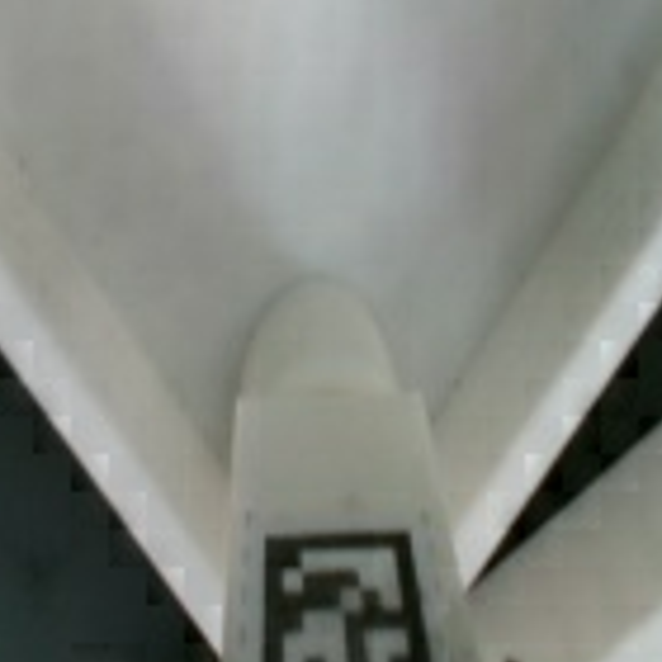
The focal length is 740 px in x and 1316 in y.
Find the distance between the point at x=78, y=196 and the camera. 5.7 inches
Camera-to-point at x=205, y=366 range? 6.1 inches
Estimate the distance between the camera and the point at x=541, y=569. 6.3 inches
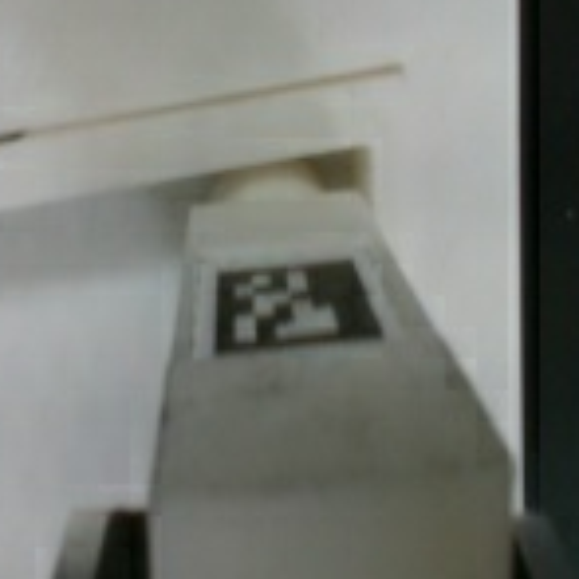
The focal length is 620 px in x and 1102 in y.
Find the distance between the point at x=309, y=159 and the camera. 4.6 inches
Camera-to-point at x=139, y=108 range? 4.3 inches
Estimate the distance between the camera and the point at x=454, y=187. 4.5 inches
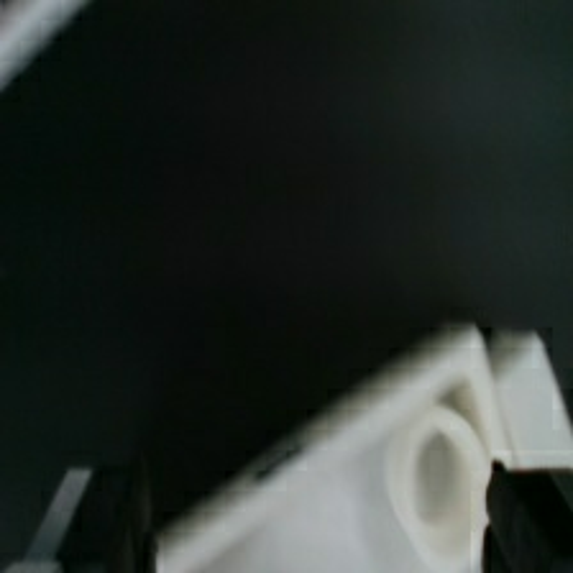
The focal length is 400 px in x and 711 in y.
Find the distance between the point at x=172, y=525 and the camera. 7.1 inches
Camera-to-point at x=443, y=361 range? 6.2 inches
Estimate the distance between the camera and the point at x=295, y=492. 6.7 inches
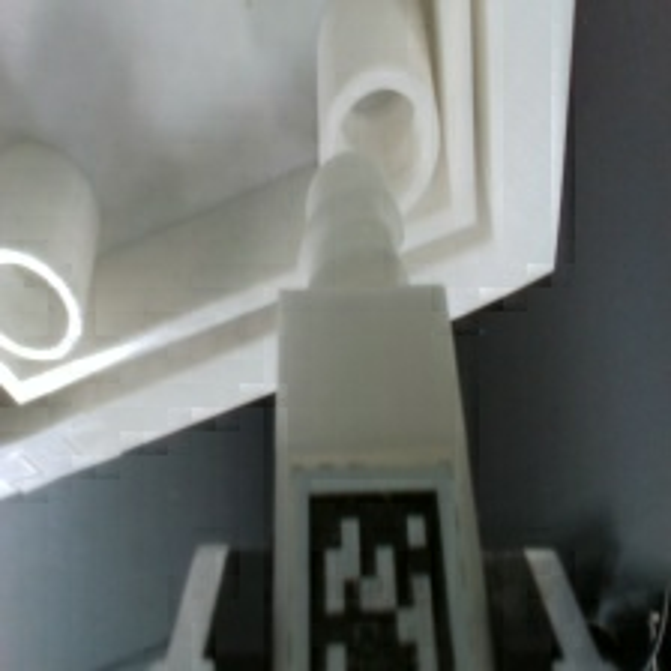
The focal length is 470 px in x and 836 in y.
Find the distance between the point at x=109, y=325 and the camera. 6.7 inches
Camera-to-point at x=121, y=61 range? 5.7 inches
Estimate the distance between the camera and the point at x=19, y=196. 5.9 inches
